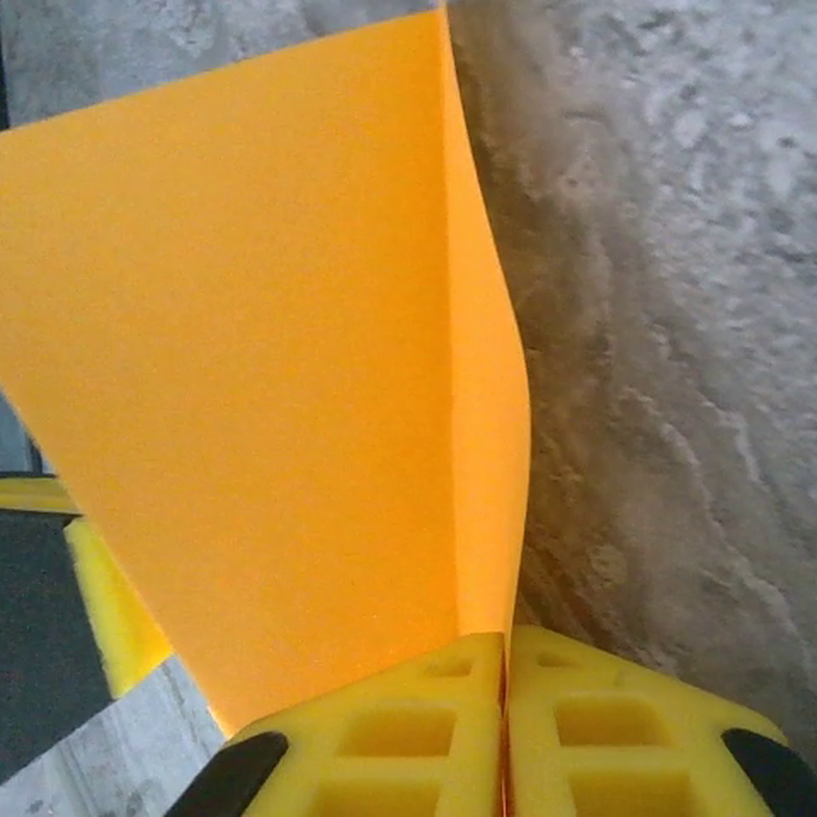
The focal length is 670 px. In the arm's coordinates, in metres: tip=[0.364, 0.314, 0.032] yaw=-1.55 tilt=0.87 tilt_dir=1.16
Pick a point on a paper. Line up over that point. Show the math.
Paper: pixel (293, 341)
Going straight down, the gripper lands at: (569, 631)
Error right in the picture ≈ -0.027 m
Error up in the picture ≈ 0.046 m
Picture right, in the arm's axes = (cos(yaw), sin(yaw)) = (cos(-1.55), sin(-1.55)) = (0.021, -1.000)
Picture up, in the arm's axes = (-sin(yaw), cos(yaw)) = (1.000, 0.021)
Move = error right * picture right + error up * picture up = -0.027 * (0.021, -1.000) + 0.046 * (1.000, 0.021) = (0.045, 0.028) m
Target = tip + move = (0.364, 0.314) + (0.045, 0.028) = (0.409, 0.342) m
Length of the move = sqrt(0.045^2 + 0.028^2) = 0.053 m
Lined up before moving (within 0.02 m)? 0.053 >= 0.02, so no
